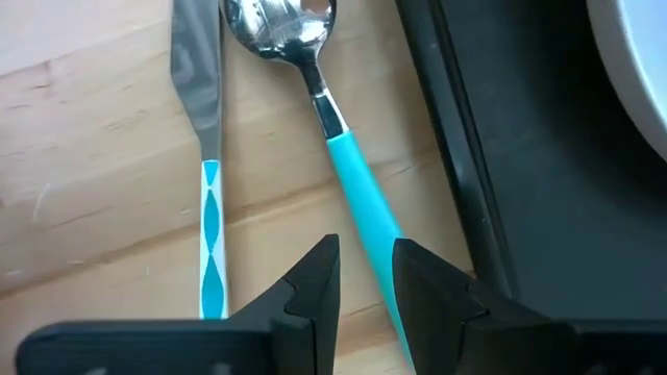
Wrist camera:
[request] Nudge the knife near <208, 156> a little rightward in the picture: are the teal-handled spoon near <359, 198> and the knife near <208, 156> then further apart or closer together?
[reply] closer together
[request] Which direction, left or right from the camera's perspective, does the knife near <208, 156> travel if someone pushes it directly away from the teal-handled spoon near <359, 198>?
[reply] left
